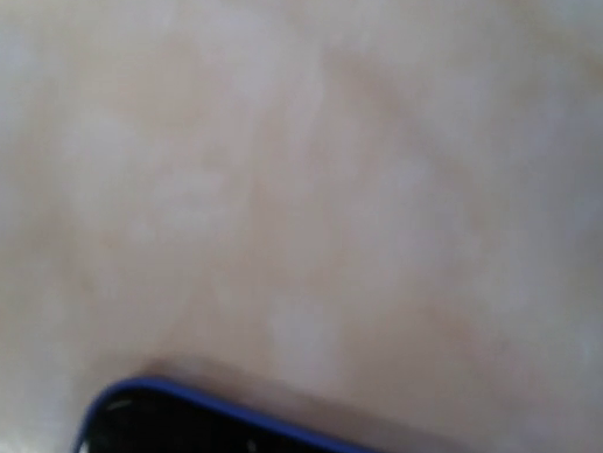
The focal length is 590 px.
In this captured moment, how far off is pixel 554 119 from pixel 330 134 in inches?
1.76

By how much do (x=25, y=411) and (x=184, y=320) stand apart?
0.037 m

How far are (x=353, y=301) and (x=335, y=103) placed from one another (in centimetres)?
3.8

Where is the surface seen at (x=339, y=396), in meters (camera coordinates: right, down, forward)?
(0.007, 0.030, 0.104)

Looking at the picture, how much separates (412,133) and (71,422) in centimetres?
8.5

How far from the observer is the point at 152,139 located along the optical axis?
114 millimetres

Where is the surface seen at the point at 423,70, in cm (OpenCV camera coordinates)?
(2.4, -3.1, 11.5)

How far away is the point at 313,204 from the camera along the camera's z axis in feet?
0.363

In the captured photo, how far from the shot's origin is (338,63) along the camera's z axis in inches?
4.54

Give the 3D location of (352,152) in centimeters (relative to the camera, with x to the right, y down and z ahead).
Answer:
(1.0, -1.4, 11.2)

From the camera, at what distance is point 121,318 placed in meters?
0.108

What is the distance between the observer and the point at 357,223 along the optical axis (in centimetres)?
11.0

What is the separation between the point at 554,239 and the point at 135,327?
0.264ft

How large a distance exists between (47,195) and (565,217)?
0.332 ft

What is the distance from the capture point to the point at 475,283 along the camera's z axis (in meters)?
0.107

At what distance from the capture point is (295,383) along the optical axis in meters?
0.105

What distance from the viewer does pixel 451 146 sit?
112 mm

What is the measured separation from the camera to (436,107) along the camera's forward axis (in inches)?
4.45
